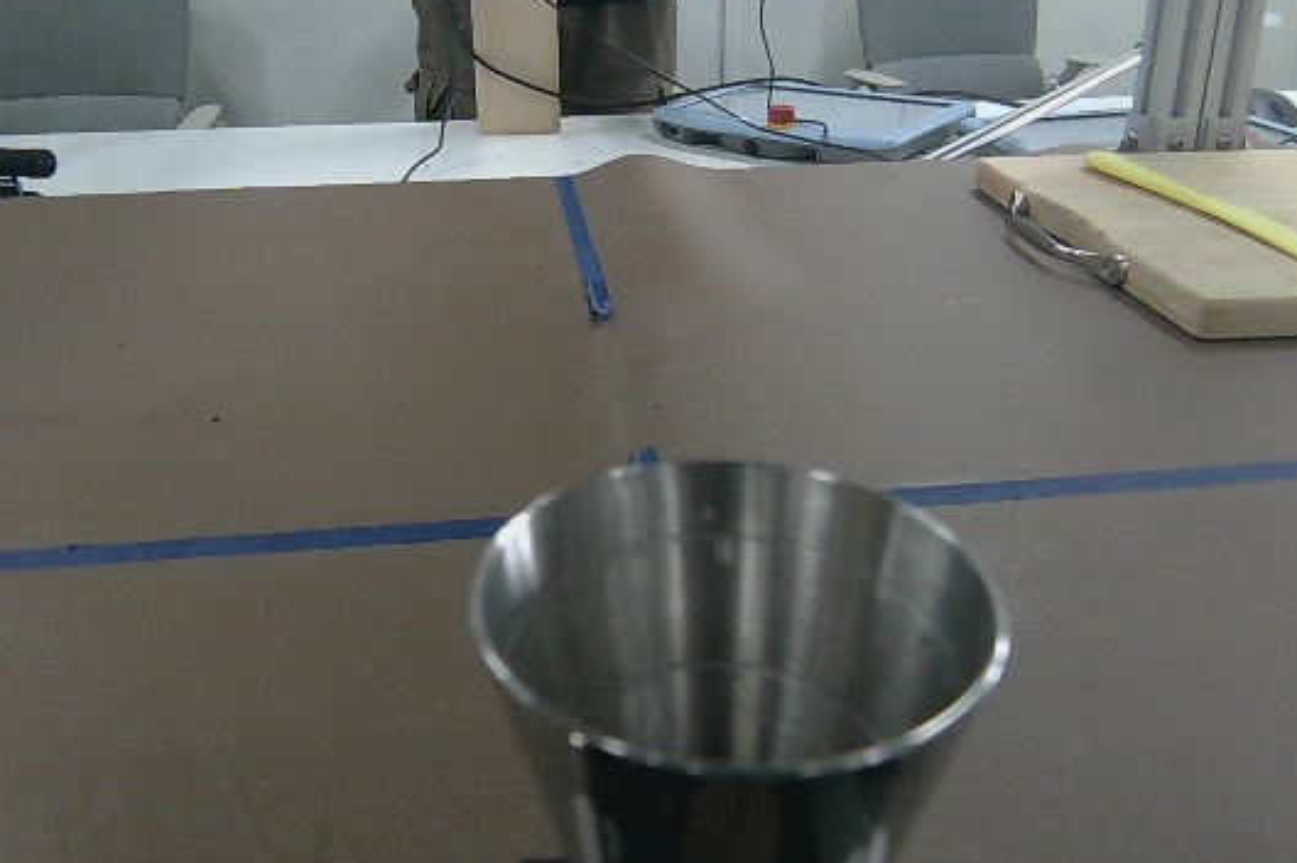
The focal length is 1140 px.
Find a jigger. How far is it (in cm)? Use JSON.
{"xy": [741, 658], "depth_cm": 12.9}
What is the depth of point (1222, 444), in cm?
37.3
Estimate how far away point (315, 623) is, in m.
0.290
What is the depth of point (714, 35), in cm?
259.8
